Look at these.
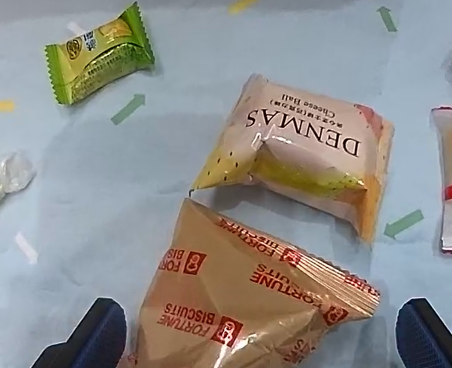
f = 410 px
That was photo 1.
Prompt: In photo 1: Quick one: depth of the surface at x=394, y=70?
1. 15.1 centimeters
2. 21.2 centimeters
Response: 1

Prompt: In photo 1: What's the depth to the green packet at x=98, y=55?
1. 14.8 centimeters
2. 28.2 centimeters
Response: 1

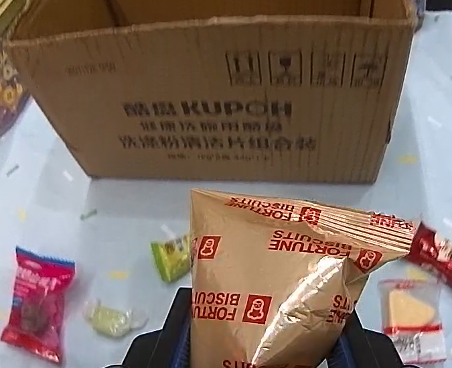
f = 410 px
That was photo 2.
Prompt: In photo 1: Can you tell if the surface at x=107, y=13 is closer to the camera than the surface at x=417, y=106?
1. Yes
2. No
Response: 2

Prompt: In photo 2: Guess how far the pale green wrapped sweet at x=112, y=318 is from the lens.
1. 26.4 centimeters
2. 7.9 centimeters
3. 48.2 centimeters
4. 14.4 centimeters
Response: 1

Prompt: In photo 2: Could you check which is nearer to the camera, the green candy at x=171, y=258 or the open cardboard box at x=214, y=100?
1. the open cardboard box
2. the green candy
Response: 1

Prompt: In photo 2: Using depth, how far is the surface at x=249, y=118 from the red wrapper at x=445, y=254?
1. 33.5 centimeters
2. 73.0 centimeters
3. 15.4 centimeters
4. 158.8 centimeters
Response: 3

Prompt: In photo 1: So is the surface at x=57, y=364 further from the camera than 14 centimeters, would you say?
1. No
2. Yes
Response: 1

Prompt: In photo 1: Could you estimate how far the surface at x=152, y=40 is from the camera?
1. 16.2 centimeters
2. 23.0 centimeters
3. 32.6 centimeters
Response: 1

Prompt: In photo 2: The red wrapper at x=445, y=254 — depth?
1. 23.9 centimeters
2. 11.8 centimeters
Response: 1

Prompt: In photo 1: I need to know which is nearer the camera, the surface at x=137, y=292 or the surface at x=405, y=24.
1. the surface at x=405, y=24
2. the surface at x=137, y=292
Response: 2

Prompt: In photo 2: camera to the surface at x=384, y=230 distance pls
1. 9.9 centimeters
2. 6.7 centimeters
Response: 1

